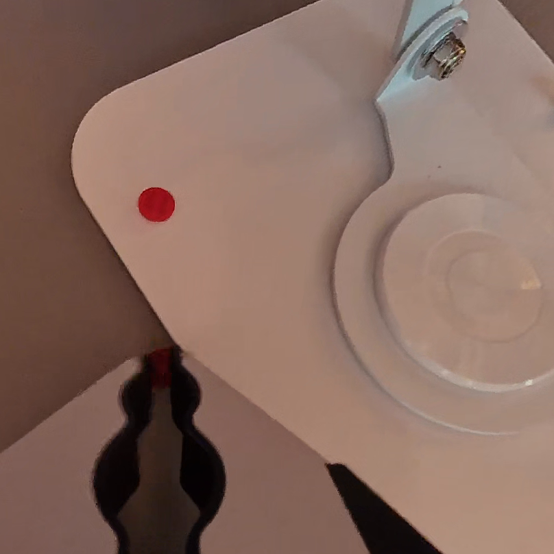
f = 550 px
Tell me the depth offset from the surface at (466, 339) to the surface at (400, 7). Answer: My estimate is 6.4cm.
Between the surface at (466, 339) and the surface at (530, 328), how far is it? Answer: They're about 2.0cm apart.
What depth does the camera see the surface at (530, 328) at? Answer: That's 17.7cm.
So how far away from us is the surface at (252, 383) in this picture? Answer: The depth is 15.6cm.
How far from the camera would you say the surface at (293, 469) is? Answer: Estimated at 9.2cm.
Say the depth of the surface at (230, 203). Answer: About 18.1cm.
